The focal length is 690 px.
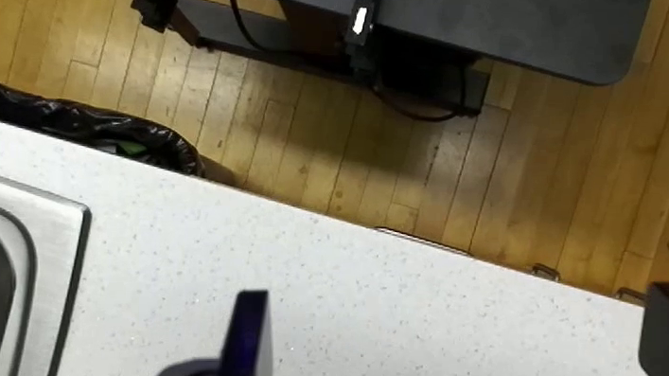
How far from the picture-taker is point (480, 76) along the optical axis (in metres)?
1.328

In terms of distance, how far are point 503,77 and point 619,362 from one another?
36.75 inches

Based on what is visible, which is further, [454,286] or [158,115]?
[158,115]

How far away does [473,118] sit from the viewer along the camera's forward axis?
137.1 centimetres

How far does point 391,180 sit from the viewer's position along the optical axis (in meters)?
1.380

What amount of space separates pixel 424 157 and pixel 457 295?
2.875 feet

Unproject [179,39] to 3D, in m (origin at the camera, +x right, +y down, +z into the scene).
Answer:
(-0.311, -0.296, 1.404)

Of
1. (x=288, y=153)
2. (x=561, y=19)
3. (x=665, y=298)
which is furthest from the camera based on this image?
(x=288, y=153)

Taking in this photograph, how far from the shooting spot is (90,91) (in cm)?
141.1

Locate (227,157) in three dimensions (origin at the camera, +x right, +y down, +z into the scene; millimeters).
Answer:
(-216, -60, 1397)

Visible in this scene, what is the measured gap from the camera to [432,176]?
1.375 m

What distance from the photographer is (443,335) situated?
51.6cm

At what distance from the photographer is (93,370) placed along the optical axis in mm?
528

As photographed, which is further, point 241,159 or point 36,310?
point 241,159

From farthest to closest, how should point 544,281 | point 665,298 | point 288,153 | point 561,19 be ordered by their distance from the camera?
point 288,153 > point 561,19 > point 544,281 > point 665,298

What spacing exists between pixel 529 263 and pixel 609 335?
2.863 feet

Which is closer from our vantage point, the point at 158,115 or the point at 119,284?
the point at 119,284

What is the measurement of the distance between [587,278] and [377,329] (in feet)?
3.154

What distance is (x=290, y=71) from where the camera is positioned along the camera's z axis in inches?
54.88

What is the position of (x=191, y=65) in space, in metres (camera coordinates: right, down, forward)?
(-0.287, -0.243, 1.403)

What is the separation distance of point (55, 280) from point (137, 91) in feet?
3.071

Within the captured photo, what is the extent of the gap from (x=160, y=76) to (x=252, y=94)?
0.190 m

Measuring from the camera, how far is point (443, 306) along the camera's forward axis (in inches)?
20.31
